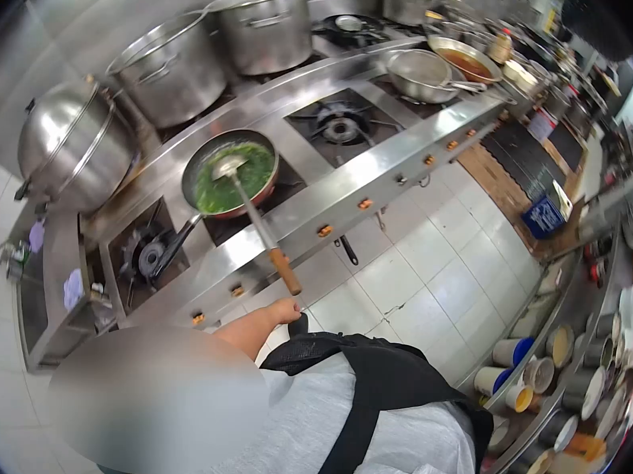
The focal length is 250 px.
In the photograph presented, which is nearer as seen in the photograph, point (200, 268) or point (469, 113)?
point (200, 268)

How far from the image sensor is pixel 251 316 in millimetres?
440

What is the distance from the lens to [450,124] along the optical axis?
74.9cm

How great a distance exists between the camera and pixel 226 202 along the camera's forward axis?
2.073 feet

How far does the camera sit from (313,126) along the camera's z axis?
77.1cm

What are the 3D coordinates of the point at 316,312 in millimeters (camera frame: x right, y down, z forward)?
(4, 397, 1268)

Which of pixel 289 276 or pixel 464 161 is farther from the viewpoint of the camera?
pixel 464 161

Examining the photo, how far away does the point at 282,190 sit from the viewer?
0.668 m

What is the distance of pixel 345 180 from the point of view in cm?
68.3

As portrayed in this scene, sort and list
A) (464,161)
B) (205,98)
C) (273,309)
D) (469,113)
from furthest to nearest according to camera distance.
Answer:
(464,161) → (469,113) → (205,98) → (273,309)

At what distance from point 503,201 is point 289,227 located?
5.335 ft

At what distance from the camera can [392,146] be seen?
720 millimetres

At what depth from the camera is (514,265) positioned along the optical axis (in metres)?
1.282

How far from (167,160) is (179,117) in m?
0.165

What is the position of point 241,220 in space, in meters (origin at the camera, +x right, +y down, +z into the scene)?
(-0.204, -0.045, 0.653)

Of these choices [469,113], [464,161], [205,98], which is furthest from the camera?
[464,161]

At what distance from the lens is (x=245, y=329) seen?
1.287 feet

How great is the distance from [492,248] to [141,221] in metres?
1.836

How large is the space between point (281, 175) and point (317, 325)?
856 millimetres

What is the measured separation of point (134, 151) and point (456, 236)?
1.674m

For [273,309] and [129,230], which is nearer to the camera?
[273,309]

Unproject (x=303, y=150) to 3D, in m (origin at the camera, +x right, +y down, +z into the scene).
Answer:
(-0.038, -0.263, 0.715)

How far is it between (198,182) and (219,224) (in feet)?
0.462
